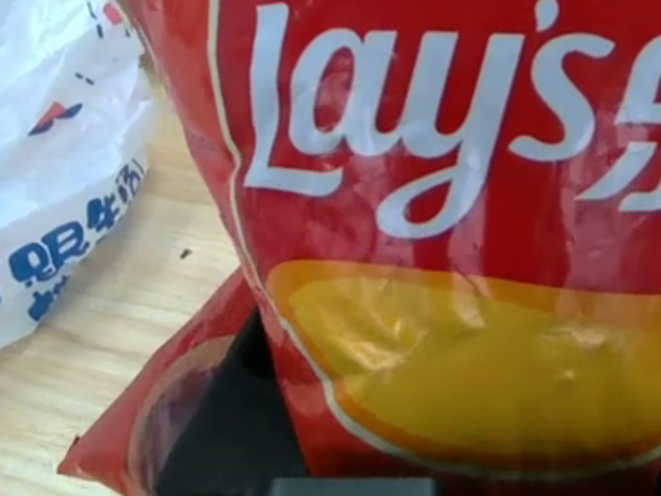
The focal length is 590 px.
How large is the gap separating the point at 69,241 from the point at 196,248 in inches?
2.27

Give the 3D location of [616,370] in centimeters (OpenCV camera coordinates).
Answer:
(3.1, 1.3, 6.1)

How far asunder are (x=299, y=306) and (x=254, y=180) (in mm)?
14

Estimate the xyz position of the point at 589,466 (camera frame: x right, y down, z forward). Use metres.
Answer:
(0.030, 0.025, 0.066)

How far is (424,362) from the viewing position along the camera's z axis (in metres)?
0.063

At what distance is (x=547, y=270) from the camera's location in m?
0.058

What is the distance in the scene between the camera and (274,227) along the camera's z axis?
64 mm

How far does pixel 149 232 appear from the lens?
317mm

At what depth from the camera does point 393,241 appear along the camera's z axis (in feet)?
0.197

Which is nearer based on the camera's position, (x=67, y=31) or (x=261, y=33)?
(x=261, y=33)

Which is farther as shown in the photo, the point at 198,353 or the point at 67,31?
the point at 67,31

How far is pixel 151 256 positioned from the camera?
305 millimetres

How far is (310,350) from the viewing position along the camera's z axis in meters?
0.067

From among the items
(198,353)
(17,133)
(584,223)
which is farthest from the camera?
(17,133)

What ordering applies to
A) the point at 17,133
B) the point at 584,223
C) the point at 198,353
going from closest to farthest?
the point at 584,223 < the point at 198,353 < the point at 17,133

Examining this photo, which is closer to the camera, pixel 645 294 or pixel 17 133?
pixel 645 294

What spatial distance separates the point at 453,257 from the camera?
59 millimetres

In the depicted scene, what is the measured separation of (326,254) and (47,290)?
0.240 m

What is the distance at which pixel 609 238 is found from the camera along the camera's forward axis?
56 millimetres

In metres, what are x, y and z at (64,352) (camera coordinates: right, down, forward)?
(-0.106, 0.042, 0.263)

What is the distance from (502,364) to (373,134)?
28 mm
